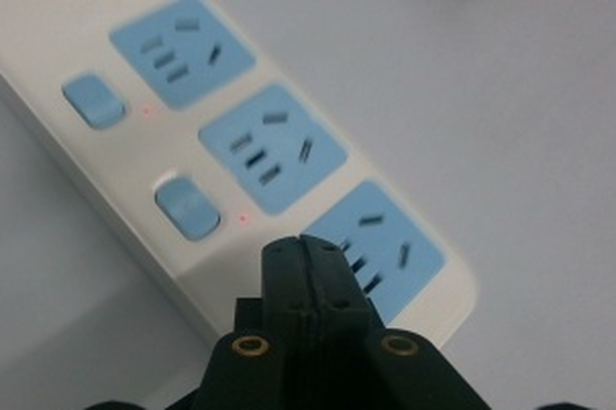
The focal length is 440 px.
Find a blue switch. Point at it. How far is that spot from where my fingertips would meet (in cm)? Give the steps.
Where the fingertips would meet: at (294, 274), depth ≈ 11.4 cm
Blue switch: at (186, 207), depth ≈ 12.1 cm
Forward = object depth − fingertip depth = 12.1 − 11.4 = 0.7 cm
Right of the fingertips ≈ -2.9 cm
Down from the fingertips ≈ -1.8 cm
Total distance = √(forward² + right² + down²) = √(0.7² + (-2.9)² + (-1.8)²) = 3.5 cm
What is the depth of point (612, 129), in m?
0.204
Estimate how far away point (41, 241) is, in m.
0.138
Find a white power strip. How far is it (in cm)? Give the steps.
Pixel: (211, 162)
Opposite edges: (129, 244), (296, 87)
Span in the image = √((296 − 129)² + (244 − 87)²) = 229 px
Actual span ≈ 7.1 cm
Depth = focal length × actual span / span in the image = 440 × 7.1 / 229 = 13.6 cm
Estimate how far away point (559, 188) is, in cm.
18.6
